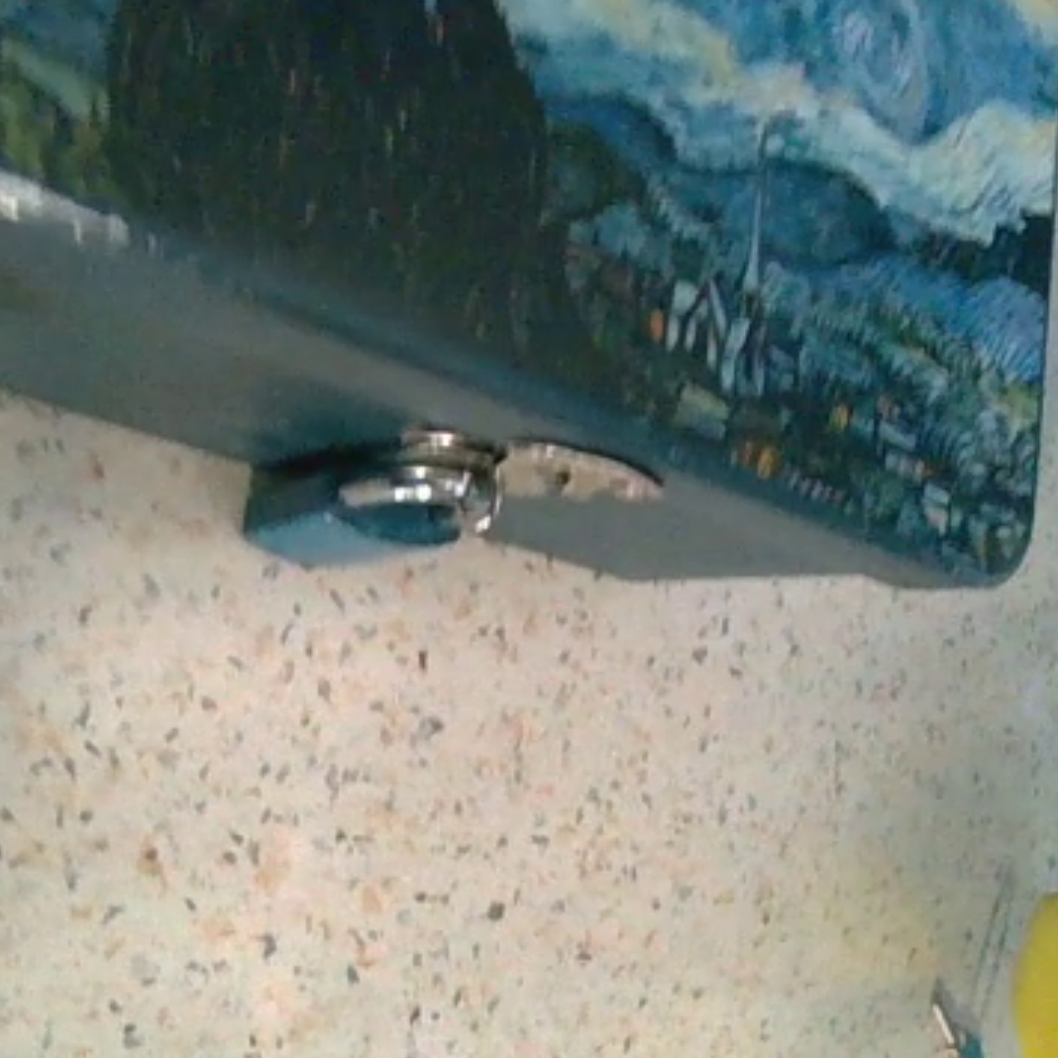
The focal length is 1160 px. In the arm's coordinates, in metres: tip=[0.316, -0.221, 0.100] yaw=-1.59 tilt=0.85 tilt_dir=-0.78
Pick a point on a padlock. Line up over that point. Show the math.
Padlock: pixel (367, 515)
Going straight down, the gripper lands at: (57, 817)
Offset right in the image ≈ 0.033 m
Offset up in the image ≈ 0.043 m
Image right, in the arm's axes = (cos(yaw), sin(yaw)) = (cos(-1.59), sin(-1.59)) = (-0.019, -1.000)
Image up, in the arm's axes = (-sin(yaw), cos(yaw)) = (1.000, -0.019)
Move = offset right × image right + offset up × image up = 0.033 × (-0.019, -1.000) + 0.043 × (1.000, -0.019) = (0.042, -0.034) m
Target = tip + move = (0.316, -0.221) + (0.042, -0.034) = (0.358, -0.255) m
Distance to move = √(0.042² + (-0.034)²) = 0.054 m
Lined up already (within 0.02 m)? 0.054 ≥ 0.02, so no
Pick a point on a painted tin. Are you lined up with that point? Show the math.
Painted tin: pixel (456, 108)
Going straight down, the gripper lands at: (57, 817)
Offset right in the image ≈ 0.010 m
Offset up in the image ≈ 0.078 m
Image right, in the arm's axes = (cos(yaw), sin(yaw)) = (cos(-1.59), sin(-1.59)) = (-0.019, -1.000)
Image up, in the arm's axes = (-sin(yaw), cos(yaw)) = (1.000, -0.019)
Move = offset right × image right + offset up × image up = 0.010 × (-0.019, -1.000) + 0.078 × (1.000, -0.019) = (0.078, -0.011) m
Target = tip + move = (0.316, -0.221) + (0.078, -0.011) = (0.394, -0.232) m
Distance to move = √(0.078² + (-0.011)²) = 0.079 m
Lined up (within 0.02 m)? 0.079 ≥ 0.02, so no
